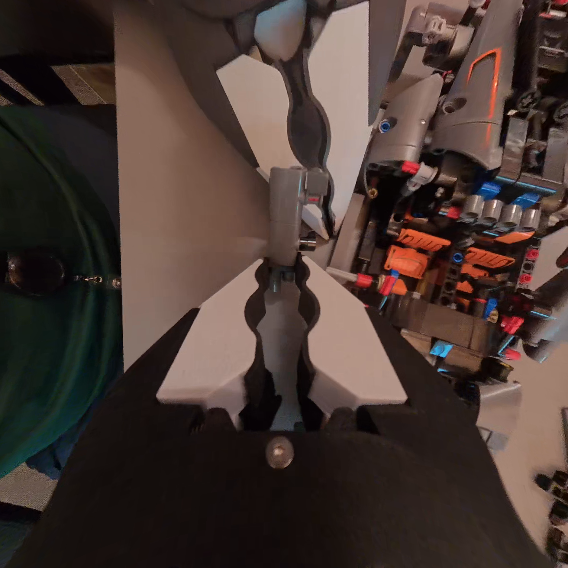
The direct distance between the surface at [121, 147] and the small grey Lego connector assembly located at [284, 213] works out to 152 millimeters.
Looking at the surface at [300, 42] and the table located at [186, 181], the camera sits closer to the surface at [300, 42].
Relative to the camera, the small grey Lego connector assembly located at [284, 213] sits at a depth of 117 millimeters.
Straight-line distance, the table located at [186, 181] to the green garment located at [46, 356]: 156 millimeters.
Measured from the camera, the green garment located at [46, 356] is 168 millimeters away.
